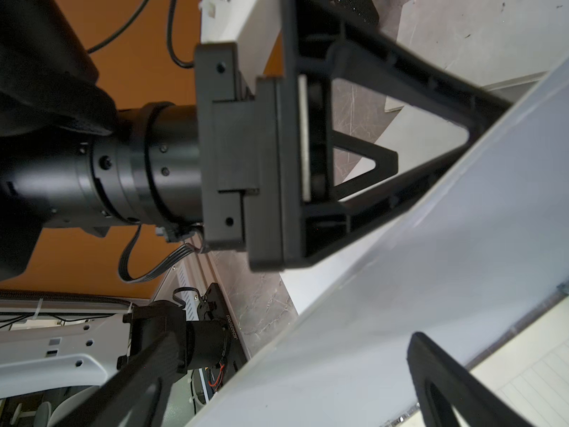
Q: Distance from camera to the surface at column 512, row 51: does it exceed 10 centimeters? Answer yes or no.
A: yes
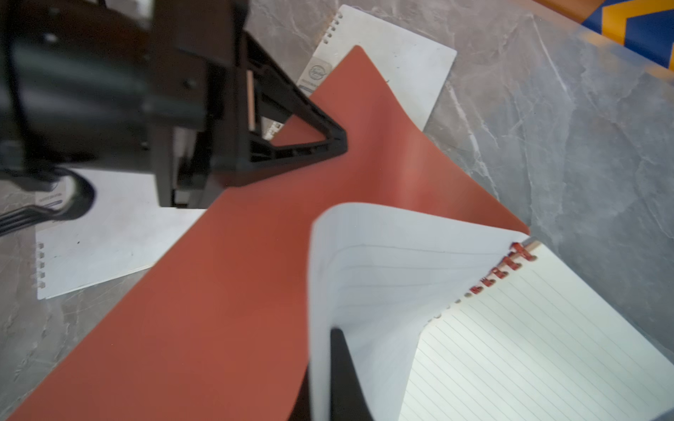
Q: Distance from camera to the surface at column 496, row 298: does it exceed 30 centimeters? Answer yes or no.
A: no
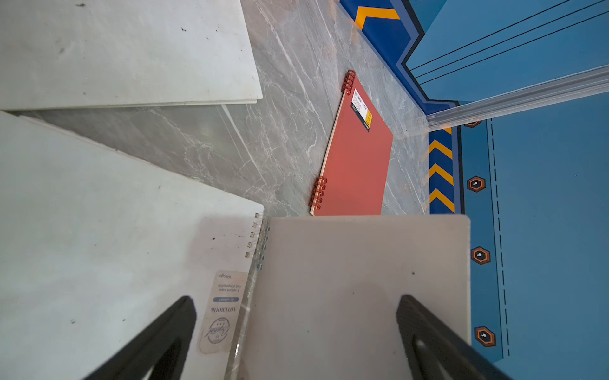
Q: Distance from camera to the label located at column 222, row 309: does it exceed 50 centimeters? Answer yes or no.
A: no
